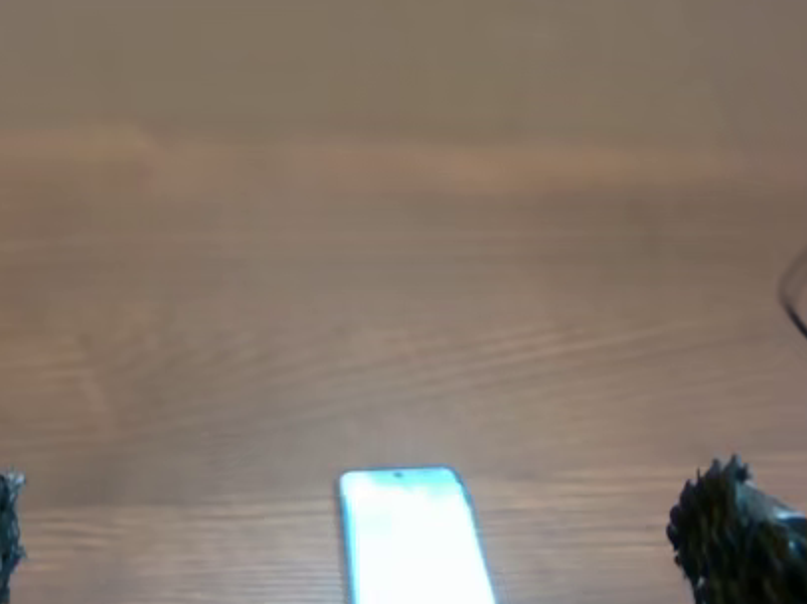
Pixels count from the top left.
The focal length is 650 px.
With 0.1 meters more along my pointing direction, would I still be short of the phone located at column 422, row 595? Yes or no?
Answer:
Yes.
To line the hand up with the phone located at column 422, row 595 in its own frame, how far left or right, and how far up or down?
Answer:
Right 0.051 meters; down 0.238 meters.
